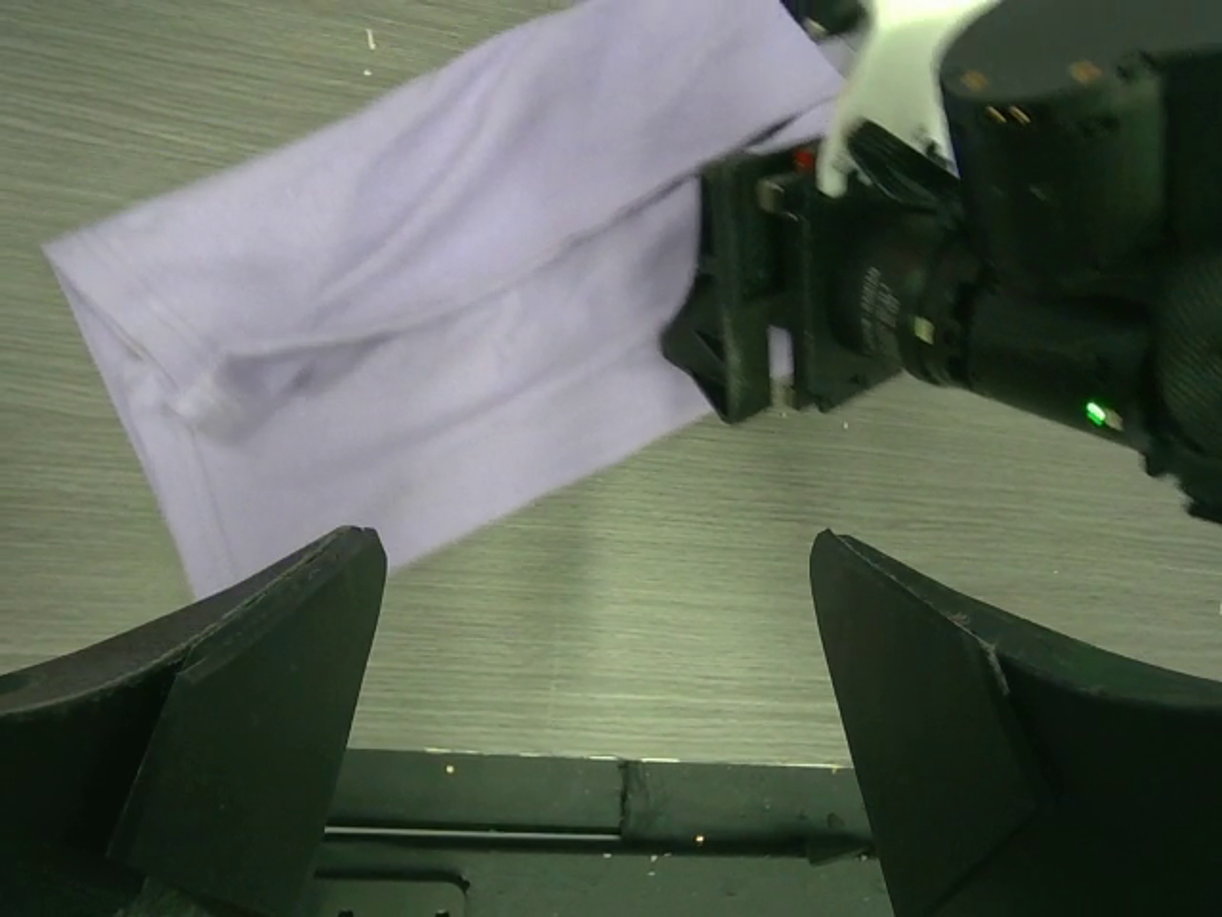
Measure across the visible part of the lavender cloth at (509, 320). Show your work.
Physical span ≈ 20.8 cm
Endpoints: (402, 87), (582, 477)
Apparent span = √((582 - 402)² + (477 - 87)²) = 430 px
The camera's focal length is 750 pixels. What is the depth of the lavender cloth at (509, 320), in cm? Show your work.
Depth = focal length · physical span / apparent span = 750 · 20.8 / 430 = 36.3 cm
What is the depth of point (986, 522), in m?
0.399
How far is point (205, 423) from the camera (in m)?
0.329
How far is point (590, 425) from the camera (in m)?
0.360
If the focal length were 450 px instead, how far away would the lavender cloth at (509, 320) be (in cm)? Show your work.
Depth = focal length · physical span / apparent span = 450 · 20.8 / 430 = 21.8 cm
